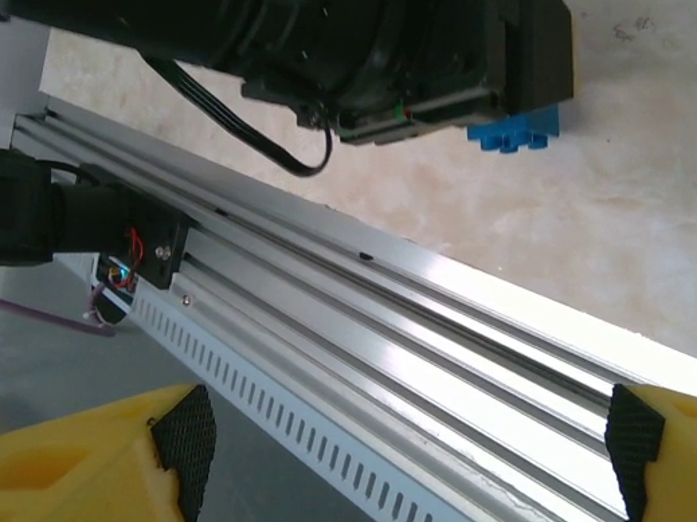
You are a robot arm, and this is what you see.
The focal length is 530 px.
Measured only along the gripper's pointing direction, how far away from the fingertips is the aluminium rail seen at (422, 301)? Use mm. 197 millimeters
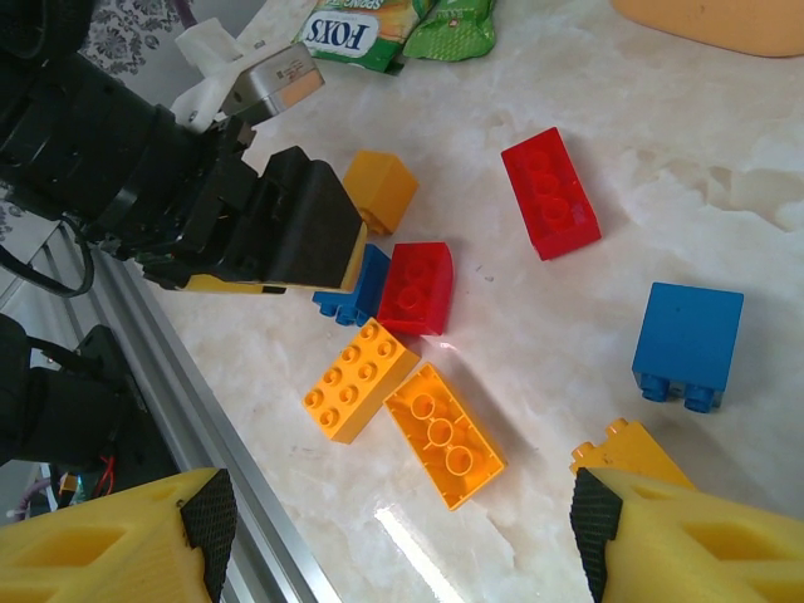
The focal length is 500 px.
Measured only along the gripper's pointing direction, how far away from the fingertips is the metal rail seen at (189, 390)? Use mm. 238 millimeters
